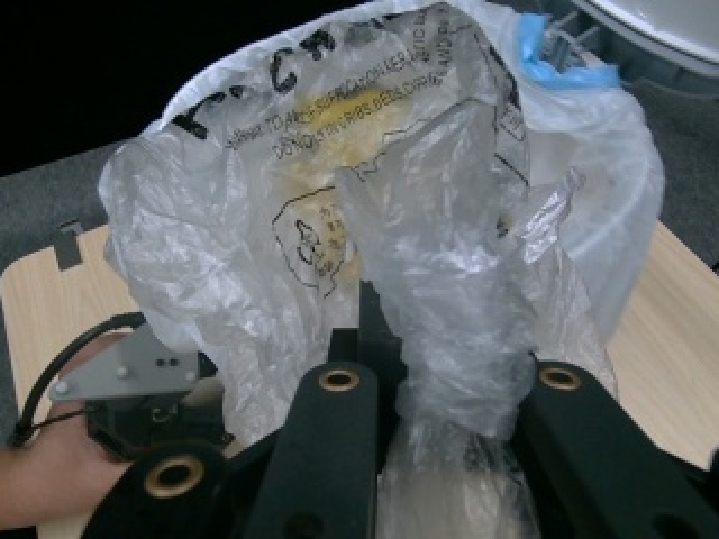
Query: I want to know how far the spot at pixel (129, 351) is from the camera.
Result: 26.4 centimetres
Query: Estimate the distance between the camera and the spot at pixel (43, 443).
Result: 31.3 centimetres
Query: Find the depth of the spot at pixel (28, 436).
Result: 32.1 centimetres
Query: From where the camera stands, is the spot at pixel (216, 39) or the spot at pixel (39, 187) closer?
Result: the spot at pixel (216, 39)
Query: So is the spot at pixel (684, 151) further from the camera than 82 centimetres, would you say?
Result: yes
